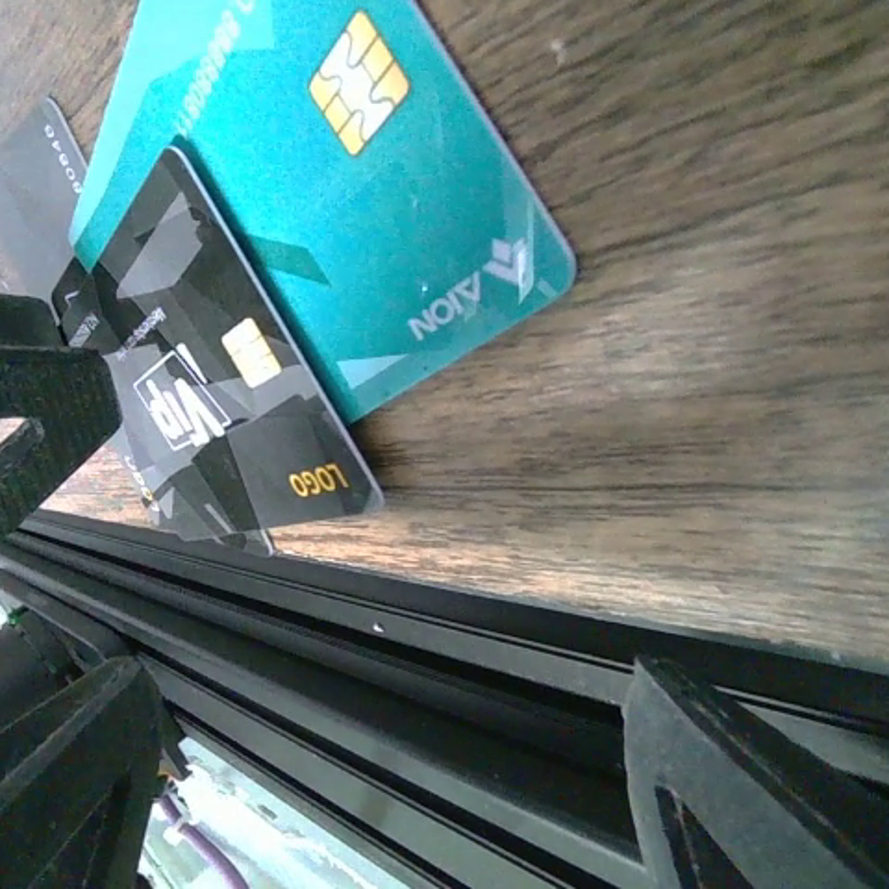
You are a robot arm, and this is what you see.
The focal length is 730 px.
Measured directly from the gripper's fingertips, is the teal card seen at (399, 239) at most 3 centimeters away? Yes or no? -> No.
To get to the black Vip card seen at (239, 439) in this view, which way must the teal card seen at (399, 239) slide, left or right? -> Left.
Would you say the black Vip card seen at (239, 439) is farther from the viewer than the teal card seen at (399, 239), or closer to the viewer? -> Farther.
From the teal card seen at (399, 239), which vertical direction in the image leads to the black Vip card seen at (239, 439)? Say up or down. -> Down.
